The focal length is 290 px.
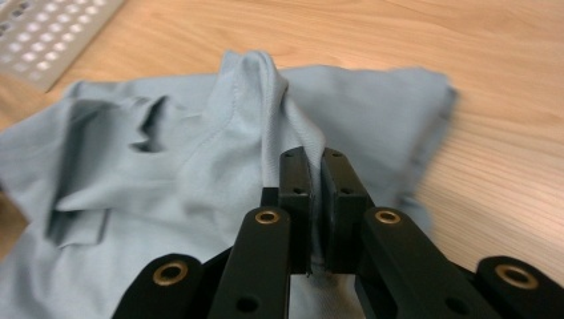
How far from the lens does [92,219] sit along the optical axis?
0.768 ft

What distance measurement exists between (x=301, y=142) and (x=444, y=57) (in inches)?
5.05

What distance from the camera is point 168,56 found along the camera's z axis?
0.988 feet

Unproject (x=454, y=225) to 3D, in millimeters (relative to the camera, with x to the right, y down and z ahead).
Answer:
(91, 35, 151)

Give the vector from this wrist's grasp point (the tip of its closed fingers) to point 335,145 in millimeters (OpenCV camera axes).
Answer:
(24, -15, 61)

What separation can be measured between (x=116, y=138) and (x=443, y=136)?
256 mm

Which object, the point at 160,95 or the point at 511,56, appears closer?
the point at 511,56

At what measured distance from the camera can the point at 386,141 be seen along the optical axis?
0.538ft

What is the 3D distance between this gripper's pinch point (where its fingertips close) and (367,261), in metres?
0.045

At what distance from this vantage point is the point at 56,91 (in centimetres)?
35.3

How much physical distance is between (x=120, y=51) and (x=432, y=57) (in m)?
0.332

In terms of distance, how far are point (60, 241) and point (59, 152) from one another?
0.238 feet

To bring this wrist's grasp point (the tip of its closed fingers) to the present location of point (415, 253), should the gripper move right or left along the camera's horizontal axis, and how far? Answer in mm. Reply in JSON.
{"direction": "right", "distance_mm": 19}

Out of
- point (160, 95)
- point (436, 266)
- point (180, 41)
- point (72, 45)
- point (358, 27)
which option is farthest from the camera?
point (72, 45)

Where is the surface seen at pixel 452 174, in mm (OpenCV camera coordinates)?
(96, 9, 160)

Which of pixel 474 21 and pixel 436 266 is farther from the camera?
pixel 474 21

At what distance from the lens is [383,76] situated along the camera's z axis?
18.4 cm

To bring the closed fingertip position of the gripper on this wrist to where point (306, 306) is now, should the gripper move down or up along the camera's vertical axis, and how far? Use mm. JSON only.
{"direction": "down", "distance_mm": 60}

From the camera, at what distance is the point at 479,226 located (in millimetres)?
147

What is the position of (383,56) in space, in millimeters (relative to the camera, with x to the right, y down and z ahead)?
(73, -73, 205)

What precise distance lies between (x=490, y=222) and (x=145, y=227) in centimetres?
22.0

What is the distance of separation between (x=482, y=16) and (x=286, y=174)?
0.197 meters

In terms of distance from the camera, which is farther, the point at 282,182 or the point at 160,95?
the point at 160,95

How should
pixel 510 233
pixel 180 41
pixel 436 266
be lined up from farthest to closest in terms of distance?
pixel 180 41
pixel 510 233
pixel 436 266

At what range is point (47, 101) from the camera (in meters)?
0.351

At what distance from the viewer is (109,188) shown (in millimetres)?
225

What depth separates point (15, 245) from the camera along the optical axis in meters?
0.250
